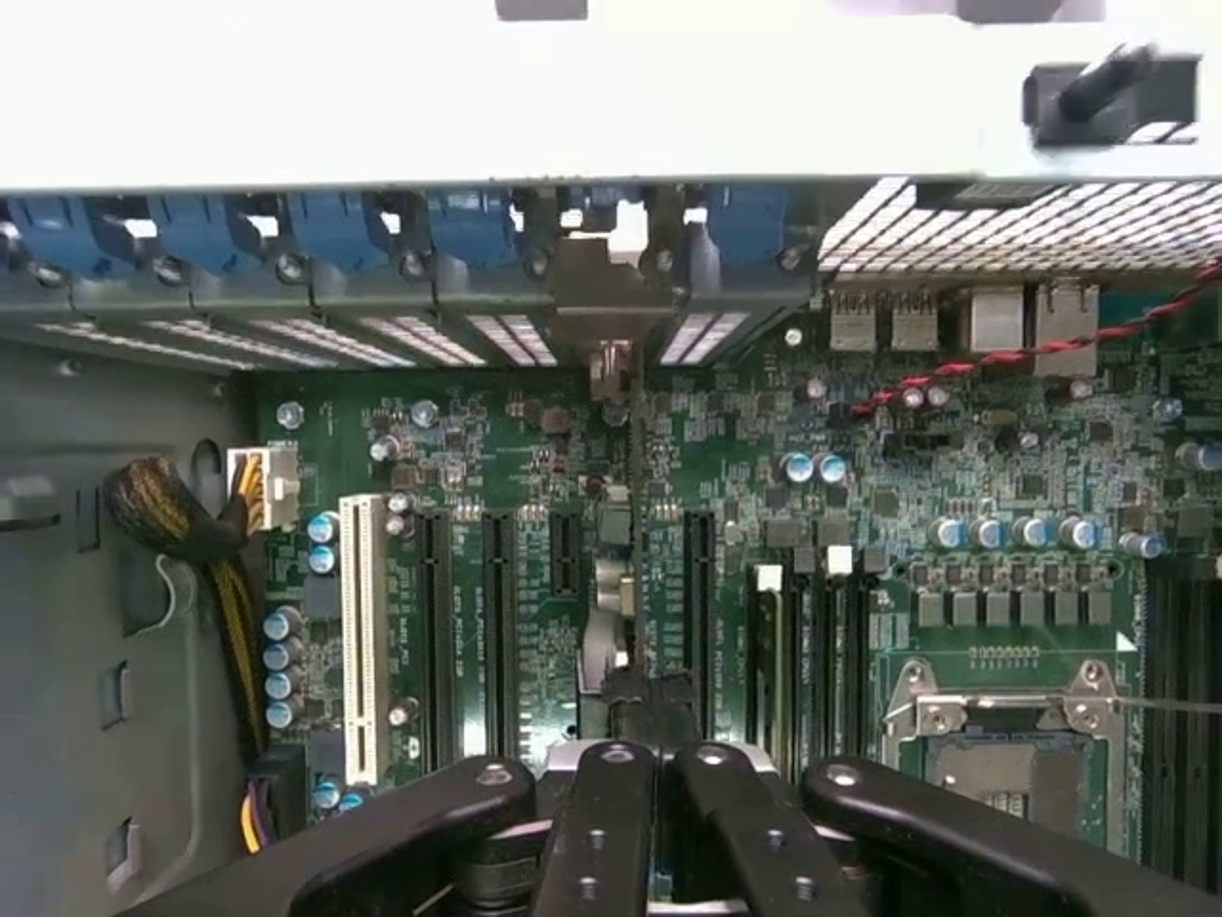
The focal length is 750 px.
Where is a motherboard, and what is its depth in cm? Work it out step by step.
Position in the image: (905, 583)
Opposite edges: (267, 547), (1156, 588)
Size in pixels = sqrt((1156 - 267)**2 + (588 - 547)**2) = 890 px
Physical size ~ 27.7 cm
Depth = focal length * physical size / size in pixels = 750 * 27.7 / 890 = 23.3 cm
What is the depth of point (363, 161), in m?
0.081
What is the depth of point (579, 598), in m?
0.234
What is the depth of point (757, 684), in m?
0.231
